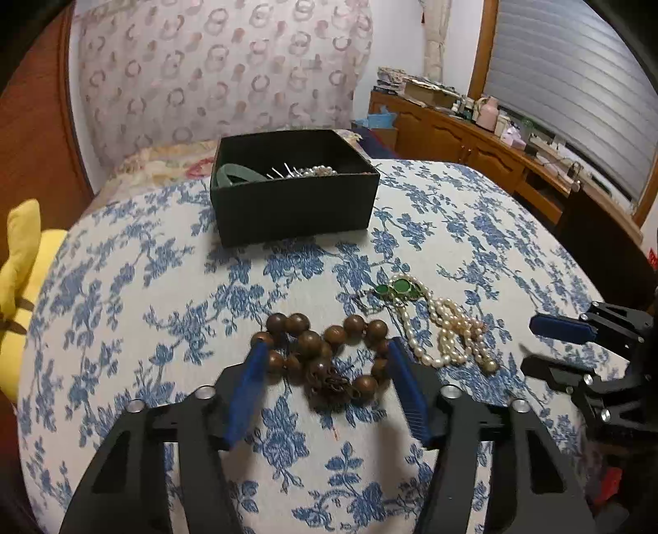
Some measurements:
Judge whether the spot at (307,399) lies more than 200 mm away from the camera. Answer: No
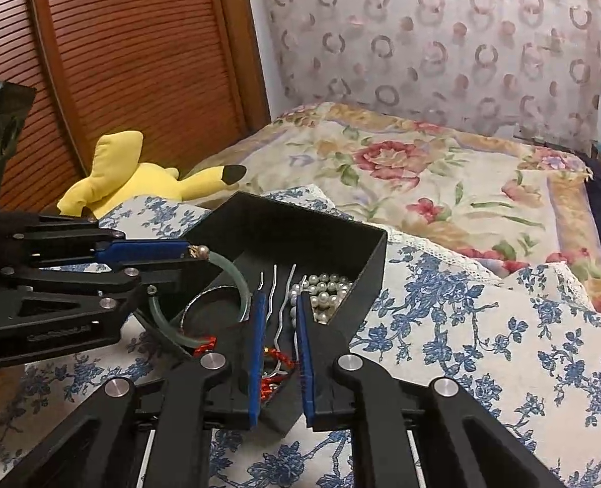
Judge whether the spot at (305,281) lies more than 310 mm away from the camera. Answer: No
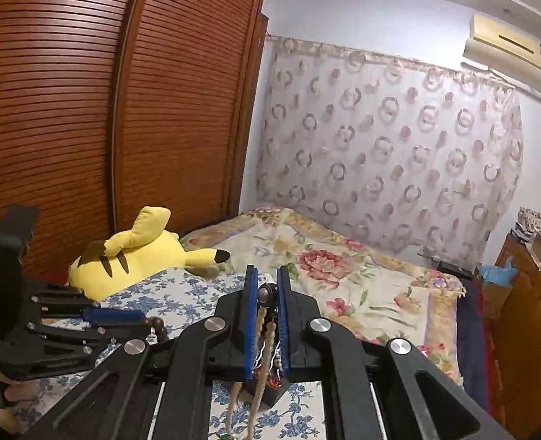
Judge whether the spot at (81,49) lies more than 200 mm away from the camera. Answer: Yes
